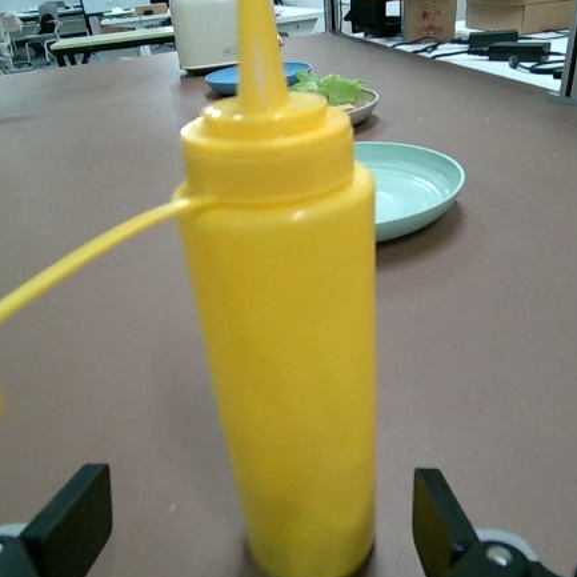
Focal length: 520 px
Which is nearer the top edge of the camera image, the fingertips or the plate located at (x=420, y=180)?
the plate located at (x=420, y=180)
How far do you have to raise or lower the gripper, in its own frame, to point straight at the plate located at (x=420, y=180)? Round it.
12 cm up
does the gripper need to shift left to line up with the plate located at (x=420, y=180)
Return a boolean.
false
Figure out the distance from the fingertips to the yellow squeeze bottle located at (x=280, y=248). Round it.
8 cm
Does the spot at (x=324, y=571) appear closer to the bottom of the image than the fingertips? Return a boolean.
true
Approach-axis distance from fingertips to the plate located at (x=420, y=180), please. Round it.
31 cm
